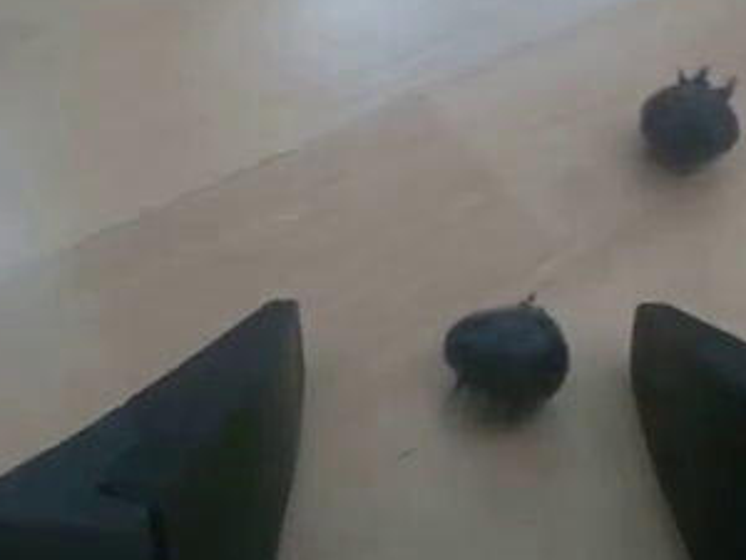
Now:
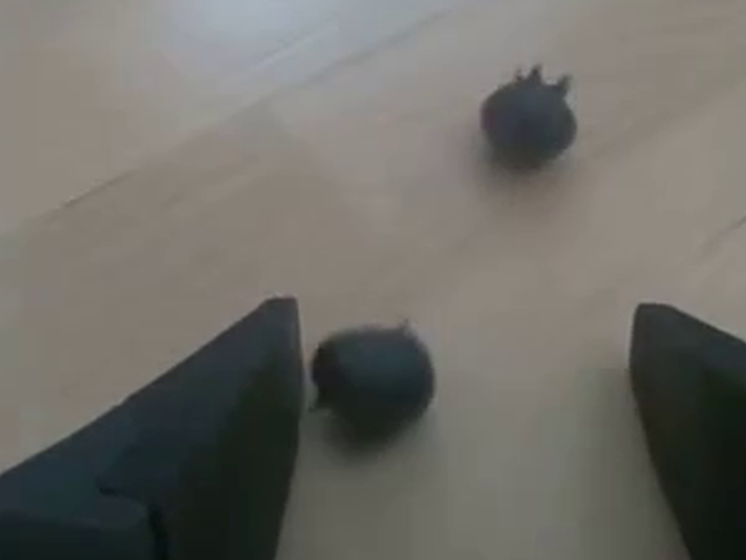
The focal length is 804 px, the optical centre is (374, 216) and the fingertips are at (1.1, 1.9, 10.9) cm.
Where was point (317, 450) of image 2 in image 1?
[453, 424]
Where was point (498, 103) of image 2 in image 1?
[659, 104]
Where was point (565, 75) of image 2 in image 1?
[732, 79]
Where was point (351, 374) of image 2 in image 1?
[487, 352]
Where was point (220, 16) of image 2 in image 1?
[368, 13]
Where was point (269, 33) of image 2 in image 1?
[421, 29]
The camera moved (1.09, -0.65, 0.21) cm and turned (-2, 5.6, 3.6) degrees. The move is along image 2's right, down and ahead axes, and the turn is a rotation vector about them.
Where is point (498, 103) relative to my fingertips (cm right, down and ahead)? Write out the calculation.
Match in image 1: (659, 104)
Lens distortion: small
Corrected for the turn = (659, 104) rotated by (2, -5.6, -3.6) degrees = (566, 64)
Parallax in x = 566 - 498 = 68 px
Pixels from centre = 566 - 374 = 192 px
Depth = (focal length × move right - pixels from centre × move ahead) / parallax = (804 × 1.09 - 192 × 0.21) / 68 = (876.36 - 40.32) / 68 = 836.04 / 68 = 12.3 cm
Right of the camera = (x - centre x) × depth / focal length = (498 - 374) × 12.3 / 804 = 1.9 cm
Down from the camera = (y - centre y) × depth / focal length = (103 - 216) × 12.3 / 804 = -1.7 cm
From the fingertips = (right, down, depth) - fingertips = (1.9, -1.7, 12.3) - (1.1, 1.9, 10.9) = (0.8, -3.6, 1.4) cm
Between the fingers? no
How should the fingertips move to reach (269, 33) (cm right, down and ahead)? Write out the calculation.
Match in image 1: (421, 29)
Lens distortion: small
Corrected for the turn = (421, 29) rotated by (2, -5.6, -3.6) degrees = (330, -1)
Parallax in x = 330 - 269 = 61 px
Pixels from centre = 330 - 374 = -44 px
Depth = (focal length × move right - pixels from centre × move ahead) / parallax = (804 × 1.09 - (-44) × 0.21) / 61 = (876.36 - (-9.24)) / 61 = 885.6 / 61 = 14.5 cm
Right of the camera = (x - centre x) × depth / focal length = (269 - 374) × 14.5 / 804 = -1.9 cm
Down from the camera = (y - centre y) × depth / focal length = (33 - 216) × 14.5 / 804 = -3.3 cm
From the fingertips = (right, down, depth) - fingertips = (-1.9, -3.3, 14.5) - (1.1, 1.9, 10.9) = (-3.0, -5.2, 3.6) cm
Between the fingers? no
